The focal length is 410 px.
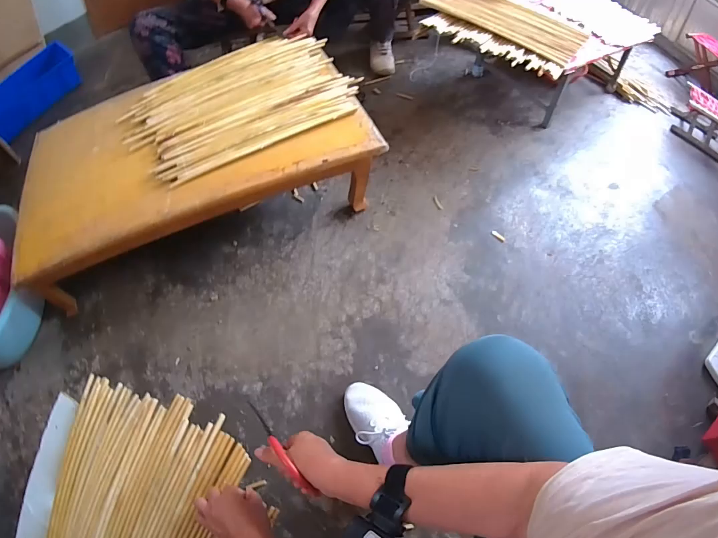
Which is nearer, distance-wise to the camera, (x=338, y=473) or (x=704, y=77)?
(x=338, y=473)

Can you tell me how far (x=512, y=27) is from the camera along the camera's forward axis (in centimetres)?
102.4

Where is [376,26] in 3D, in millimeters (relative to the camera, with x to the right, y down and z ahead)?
(37, -838, 1252)

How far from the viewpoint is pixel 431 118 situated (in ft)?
4.275

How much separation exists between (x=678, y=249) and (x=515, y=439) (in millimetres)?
1096

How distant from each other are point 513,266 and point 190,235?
2.782 feet

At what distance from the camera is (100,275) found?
3.141 ft

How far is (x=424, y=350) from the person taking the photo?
883mm

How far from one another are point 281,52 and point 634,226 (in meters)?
1.198

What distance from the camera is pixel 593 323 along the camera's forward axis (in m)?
0.897

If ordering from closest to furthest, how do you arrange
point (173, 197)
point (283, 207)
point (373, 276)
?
point (173, 197), point (373, 276), point (283, 207)

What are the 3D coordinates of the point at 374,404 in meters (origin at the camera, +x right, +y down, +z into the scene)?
(0.026, 0.266, 0.779)

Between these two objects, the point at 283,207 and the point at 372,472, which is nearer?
the point at 372,472

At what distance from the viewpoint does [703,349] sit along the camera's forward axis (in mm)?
841

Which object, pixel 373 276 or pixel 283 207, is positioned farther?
pixel 283 207

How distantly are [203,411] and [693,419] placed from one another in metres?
1.191

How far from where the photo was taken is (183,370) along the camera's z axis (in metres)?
0.860

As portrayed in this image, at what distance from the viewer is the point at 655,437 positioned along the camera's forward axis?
0.737 metres

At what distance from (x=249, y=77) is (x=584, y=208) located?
1052 millimetres

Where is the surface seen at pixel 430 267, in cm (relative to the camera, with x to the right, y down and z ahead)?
(17.5, -0.4, 99.5)

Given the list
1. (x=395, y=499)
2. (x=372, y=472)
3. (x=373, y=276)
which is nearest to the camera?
(x=395, y=499)

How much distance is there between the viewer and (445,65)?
1.454m

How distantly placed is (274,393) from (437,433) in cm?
48.8
